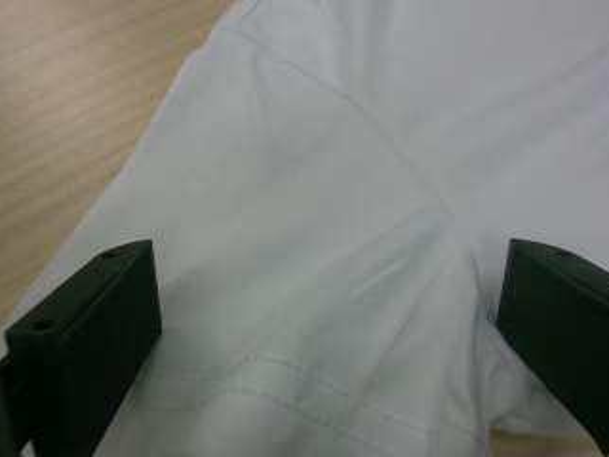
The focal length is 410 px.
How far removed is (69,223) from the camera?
0.12 metres

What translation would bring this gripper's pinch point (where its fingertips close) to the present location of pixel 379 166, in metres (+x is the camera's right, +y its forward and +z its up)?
(0.014, 0.002, 0.025)

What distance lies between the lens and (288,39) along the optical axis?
158mm

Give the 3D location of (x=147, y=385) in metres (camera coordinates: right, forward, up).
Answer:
(-0.033, 0.087, -0.033)

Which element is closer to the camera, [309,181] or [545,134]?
[309,181]

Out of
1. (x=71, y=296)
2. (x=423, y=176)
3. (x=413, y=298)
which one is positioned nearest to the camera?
(x=71, y=296)

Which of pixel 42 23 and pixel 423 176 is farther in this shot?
pixel 42 23

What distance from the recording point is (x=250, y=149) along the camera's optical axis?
0.13m

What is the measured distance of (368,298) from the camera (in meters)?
0.09

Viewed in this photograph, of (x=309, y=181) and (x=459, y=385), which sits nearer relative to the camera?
(x=459, y=385)

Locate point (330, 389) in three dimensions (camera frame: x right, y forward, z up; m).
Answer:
(0.005, 0.086, -0.034)

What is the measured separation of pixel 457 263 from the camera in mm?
99

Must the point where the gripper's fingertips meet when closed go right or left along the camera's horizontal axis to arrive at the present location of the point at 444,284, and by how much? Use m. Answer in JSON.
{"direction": "right", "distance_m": 0.025}

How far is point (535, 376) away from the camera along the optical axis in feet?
0.29

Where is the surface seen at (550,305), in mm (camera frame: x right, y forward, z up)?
(46, 78, -15)

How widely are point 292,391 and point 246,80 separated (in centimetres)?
10.8

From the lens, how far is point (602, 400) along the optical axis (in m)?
0.07

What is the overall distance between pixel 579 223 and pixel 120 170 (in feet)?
0.46

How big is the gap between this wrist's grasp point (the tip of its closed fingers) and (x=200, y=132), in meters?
0.06

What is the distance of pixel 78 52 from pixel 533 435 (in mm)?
182

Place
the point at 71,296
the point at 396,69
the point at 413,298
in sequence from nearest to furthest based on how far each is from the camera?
the point at 71,296, the point at 413,298, the point at 396,69

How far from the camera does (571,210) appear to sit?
0.409 feet

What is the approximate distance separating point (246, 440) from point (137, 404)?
0.98 inches

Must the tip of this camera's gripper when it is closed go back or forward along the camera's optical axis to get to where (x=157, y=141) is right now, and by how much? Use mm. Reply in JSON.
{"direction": "forward", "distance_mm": 19}

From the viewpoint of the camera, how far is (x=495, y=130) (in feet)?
0.46

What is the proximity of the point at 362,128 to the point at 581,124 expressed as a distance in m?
0.07

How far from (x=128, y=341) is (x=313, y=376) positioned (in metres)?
0.04
